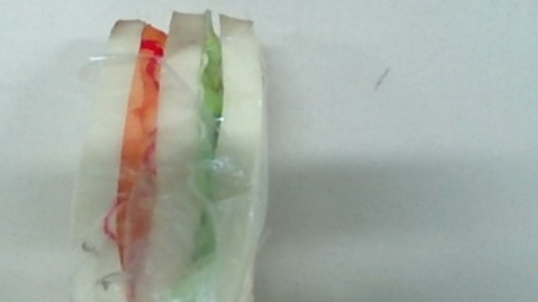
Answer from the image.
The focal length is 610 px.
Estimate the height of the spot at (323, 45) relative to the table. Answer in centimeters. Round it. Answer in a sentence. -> It's 0cm up.
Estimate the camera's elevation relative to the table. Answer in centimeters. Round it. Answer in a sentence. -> It's 23cm up.
